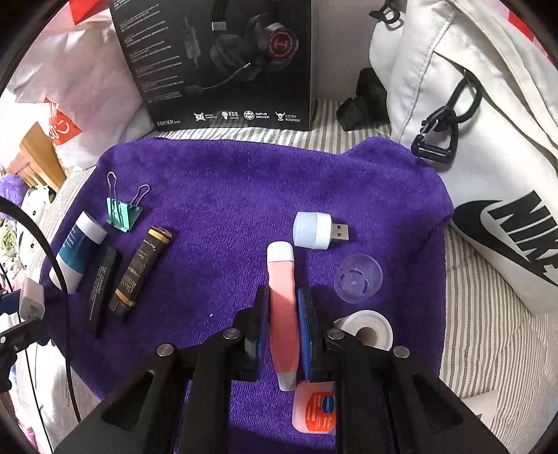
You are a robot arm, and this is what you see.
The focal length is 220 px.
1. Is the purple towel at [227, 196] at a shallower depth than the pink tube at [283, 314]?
nope
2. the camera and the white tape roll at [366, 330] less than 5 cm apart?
nope
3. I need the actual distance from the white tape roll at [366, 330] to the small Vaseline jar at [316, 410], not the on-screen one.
49 mm
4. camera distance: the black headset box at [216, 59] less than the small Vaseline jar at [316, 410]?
nope
